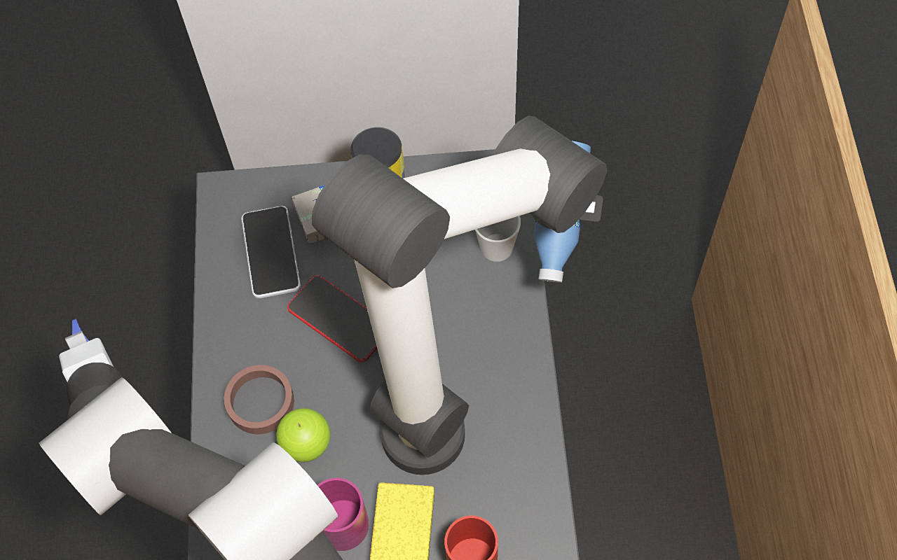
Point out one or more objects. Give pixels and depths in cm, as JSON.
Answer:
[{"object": "phone", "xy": [335, 317], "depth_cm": 174.2}]

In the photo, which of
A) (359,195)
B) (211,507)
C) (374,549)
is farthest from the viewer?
(374,549)

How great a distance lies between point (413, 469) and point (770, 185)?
26.40 inches

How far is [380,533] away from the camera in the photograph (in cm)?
157.5

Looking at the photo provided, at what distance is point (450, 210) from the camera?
45.01 inches

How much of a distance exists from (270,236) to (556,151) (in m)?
0.676

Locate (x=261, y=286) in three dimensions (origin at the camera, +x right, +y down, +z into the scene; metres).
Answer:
(-0.270, 0.010, 1.768)

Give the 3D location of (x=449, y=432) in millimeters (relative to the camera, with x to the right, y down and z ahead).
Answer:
(1, 196, 1574)

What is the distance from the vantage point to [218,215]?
1.835 m

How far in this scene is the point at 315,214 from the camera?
1.111 meters

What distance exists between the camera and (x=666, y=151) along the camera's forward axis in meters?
2.583

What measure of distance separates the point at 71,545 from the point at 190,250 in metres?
0.629

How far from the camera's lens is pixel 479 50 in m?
2.041

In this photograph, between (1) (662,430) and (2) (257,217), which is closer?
(2) (257,217)

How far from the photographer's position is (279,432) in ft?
5.298

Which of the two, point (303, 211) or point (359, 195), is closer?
point (359, 195)

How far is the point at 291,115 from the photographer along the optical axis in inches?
85.18

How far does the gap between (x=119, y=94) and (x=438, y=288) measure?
1239 millimetres
